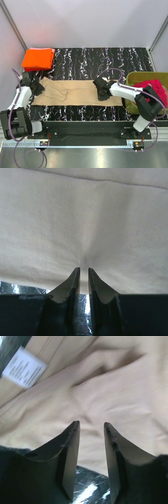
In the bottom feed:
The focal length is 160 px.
Projected onto the approach axis, the distance from the fingertips to the cloth at (135,394) comes to 6cm.
As far as I can tell, the white care label at (24,367) is 16cm from the camera.
For the fingers to line up with the cloth at (135,394), the hand should shift 5cm to the right.
The horizontal offset in the image from the tool tip to the white care label at (24,367) is 7cm to the left.
